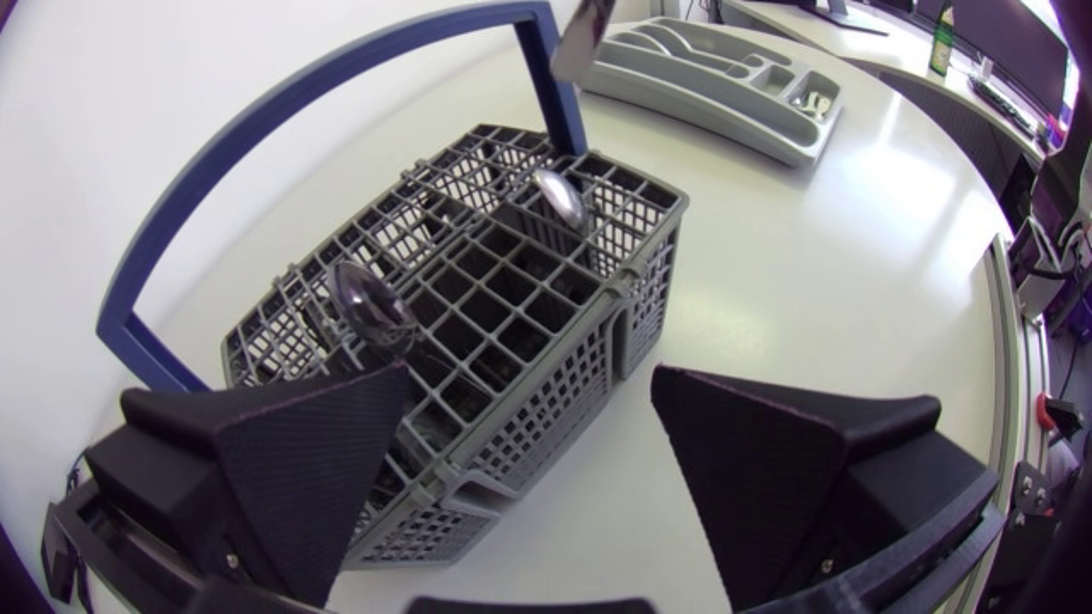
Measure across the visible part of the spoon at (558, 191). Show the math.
Real size: about 3.0 cm
Edges: (539, 169), (588, 226)
Apparent size = sqrt((588 - 539)^2 + (226 - 169)^2) = 75 px
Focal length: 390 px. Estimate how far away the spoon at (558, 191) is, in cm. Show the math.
Distance from the camera = focal length * real size / apparent size = 390 * 3.0 / 75 = 15.6 cm
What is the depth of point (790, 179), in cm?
32.5
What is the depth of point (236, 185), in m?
0.44
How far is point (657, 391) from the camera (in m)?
0.11
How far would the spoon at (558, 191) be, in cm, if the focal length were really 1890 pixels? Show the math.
Distance from the camera = focal length * real size / apparent size = 1890 * 3.0 / 75 = 75.6 cm
